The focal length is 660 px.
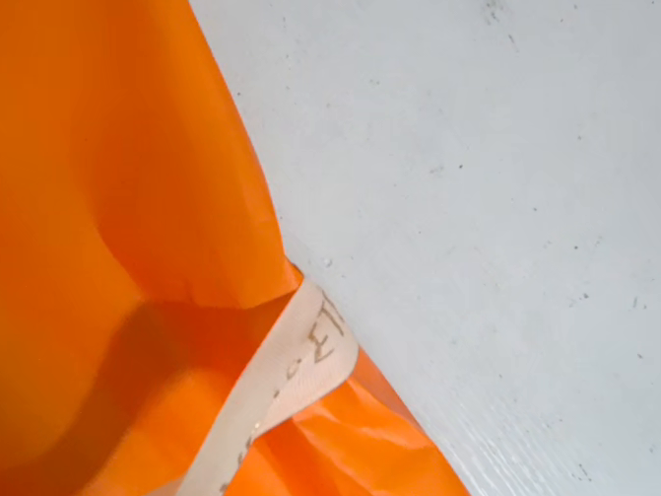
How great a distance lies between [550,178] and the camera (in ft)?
0.886

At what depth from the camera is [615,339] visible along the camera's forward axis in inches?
10.41

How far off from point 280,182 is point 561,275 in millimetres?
119

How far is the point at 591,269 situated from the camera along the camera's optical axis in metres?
0.268

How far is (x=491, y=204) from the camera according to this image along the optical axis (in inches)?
10.03

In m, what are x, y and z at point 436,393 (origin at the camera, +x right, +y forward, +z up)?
(0.036, 0.226, -0.047)

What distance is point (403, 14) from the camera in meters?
0.259

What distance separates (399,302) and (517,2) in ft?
0.459

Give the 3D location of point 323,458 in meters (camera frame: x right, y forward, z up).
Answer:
(-0.002, 0.183, -0.055)

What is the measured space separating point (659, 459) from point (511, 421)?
72 mm

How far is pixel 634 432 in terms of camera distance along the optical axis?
0.258 meters

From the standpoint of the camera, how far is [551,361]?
0.249 metres

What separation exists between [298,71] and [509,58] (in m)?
0.096

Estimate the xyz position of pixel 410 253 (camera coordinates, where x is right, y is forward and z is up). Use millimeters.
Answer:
(28, 235, -2)

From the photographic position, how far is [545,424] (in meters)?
0.241

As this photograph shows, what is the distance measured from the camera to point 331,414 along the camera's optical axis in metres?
0.187
